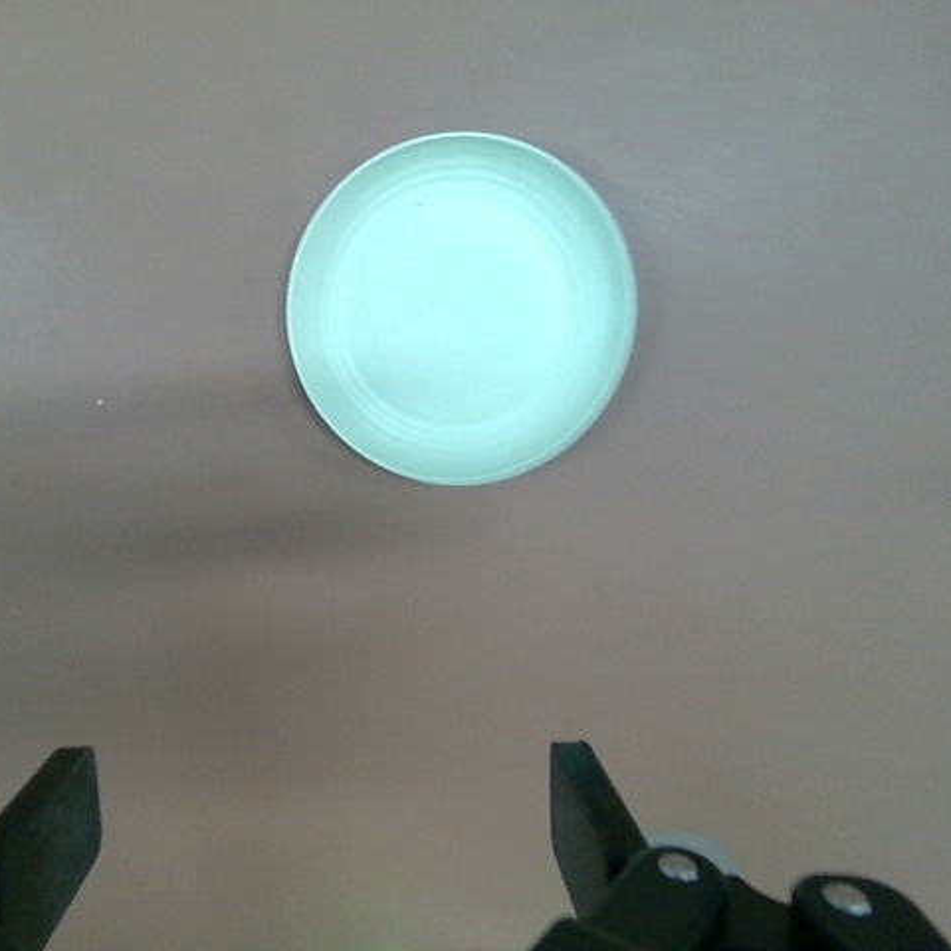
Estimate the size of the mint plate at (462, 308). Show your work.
True span ≈ 22.9 cm
Edges: (461, 131), (461, 486)
Apparent span = 486 - 131 = 355 px
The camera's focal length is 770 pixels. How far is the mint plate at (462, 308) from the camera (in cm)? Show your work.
Distance from the camera = focal length · true span / apparent span = 770 · 22.9 / 355 = 49.7 cm
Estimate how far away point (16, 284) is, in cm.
54.9
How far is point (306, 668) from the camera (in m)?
0.592
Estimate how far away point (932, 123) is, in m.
0.470
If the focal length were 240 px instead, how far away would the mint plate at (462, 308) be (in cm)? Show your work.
Distance from the camera = focal length · true span / apparent span = 240 · 22.9 / 355 = 15.5 cm
